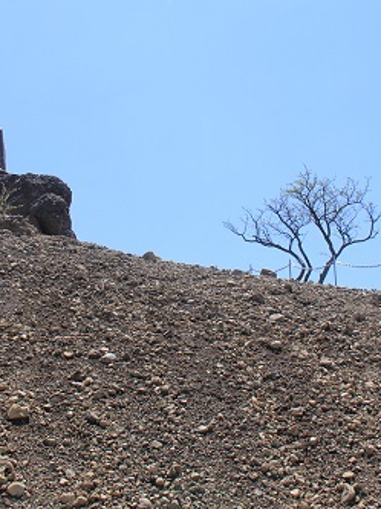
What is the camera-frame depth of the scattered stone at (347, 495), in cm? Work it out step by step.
Edge pixels: (348, 483), (348, 504)
Real span parallel to the image plane ≈ 11.3 cm
Apparent span = 504 - 483 = 21 px
Focal length ≈ 970 px
Depth = focal length * real span / apparent span = 970 * 11.3 / 21 = 522.0 cm
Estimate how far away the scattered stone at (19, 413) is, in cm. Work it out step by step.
Edge pixels: (6, 412), (29, 412)
Real span parallel to the image plane ≈ 13.4 cm
Apparent span = 29 - 6 = 23 px
Depth = focal length * real span / apparent span = 970 * 13.4 / 23 = 565.1 cm
